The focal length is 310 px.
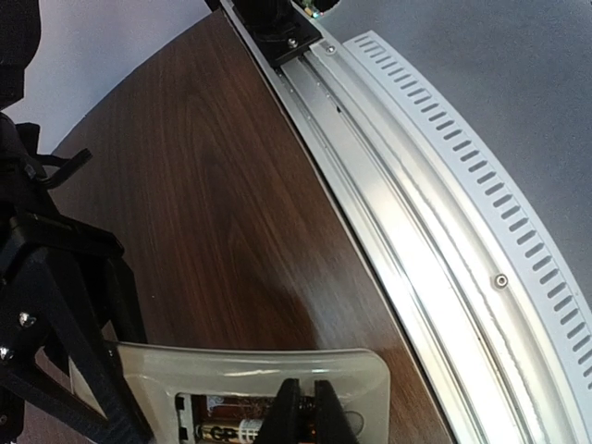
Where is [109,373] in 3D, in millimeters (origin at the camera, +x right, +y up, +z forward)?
(-67, -49, 86)

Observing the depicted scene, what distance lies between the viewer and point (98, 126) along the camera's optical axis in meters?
0.433

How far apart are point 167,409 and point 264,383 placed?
3.8cm

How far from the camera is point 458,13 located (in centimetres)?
26.2

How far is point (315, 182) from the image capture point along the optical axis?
256 millimetres

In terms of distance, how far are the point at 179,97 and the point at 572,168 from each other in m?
0.441

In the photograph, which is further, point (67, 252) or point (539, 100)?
point (539, 100)

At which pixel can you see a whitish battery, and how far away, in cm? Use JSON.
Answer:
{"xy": [227, 430], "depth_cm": 9.4}

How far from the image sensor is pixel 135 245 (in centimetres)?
30.8

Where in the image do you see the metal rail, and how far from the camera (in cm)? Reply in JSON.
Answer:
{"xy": [435, 231], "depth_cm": 21.2}

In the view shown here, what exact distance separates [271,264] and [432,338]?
0.442 ft

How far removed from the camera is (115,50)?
43.8 cm

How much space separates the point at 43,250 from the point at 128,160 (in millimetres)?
332

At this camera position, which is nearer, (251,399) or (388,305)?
(251,399)

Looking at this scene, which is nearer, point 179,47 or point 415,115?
point 415,115

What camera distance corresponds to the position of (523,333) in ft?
0.551

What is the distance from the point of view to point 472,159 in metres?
0.216

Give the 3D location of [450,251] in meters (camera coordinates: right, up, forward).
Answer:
(0.104, -0.014, 0.204)

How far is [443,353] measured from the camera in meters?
0.186

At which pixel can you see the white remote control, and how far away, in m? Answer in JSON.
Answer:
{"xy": [240, 365], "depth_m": 0.099}
